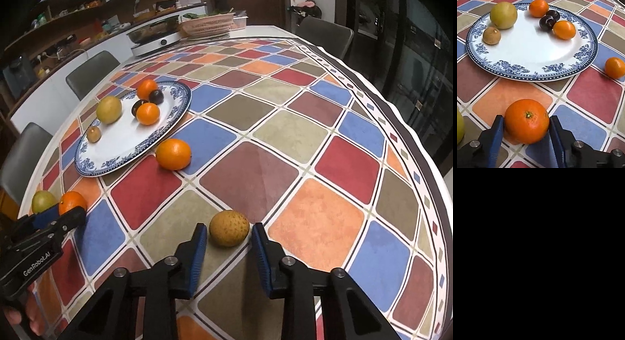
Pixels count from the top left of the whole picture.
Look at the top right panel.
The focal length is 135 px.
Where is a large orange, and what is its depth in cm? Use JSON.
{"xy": [527, 126], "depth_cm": 9.7}
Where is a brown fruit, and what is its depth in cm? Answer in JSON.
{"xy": [491, 36], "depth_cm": 18.3}
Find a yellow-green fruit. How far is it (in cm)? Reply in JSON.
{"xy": [504, 15], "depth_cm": 19.0}
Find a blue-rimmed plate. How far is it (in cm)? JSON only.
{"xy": [528, 76], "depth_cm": 15.0}
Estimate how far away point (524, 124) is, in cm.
9.8
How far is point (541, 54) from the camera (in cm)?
18.4
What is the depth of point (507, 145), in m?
0.119
